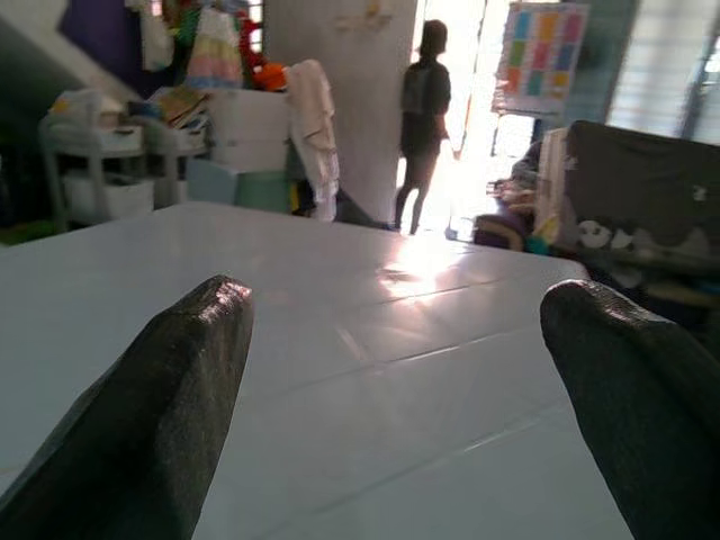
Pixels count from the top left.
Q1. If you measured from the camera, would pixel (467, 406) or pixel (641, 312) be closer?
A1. Pixel (641, 312)

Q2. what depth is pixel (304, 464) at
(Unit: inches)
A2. 11.0 inches

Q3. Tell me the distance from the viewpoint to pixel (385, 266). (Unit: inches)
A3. 25.7 inches

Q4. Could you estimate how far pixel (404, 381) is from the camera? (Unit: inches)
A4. 14.7 inches

